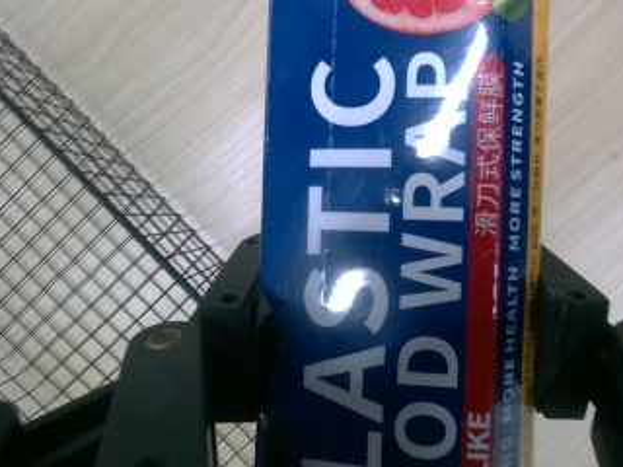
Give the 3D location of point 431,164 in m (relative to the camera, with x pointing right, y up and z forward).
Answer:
(0.021, 0.012, 0.074)

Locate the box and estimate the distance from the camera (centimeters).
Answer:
(400,242), 7.5 centimeters

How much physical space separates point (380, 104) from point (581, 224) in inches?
9.00

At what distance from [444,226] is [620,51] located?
9.89 inches

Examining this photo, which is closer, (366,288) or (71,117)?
(366,288)

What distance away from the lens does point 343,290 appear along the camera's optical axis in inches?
3.06

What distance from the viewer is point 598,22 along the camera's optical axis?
0.235 meters

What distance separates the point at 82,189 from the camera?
26.5 cm

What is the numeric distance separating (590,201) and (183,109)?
0.252 meters

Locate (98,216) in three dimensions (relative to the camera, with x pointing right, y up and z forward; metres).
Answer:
(-0.128, 0.010, 0.265)

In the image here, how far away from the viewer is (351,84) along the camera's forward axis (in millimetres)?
75

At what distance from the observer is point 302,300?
8.0cm

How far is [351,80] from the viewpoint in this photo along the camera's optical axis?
0.075 meters

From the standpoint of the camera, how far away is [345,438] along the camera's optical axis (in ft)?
0.256

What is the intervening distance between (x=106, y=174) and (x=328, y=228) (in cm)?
22.6

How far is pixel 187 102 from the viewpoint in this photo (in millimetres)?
258

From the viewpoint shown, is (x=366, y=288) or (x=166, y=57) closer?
(x=366, y=288)
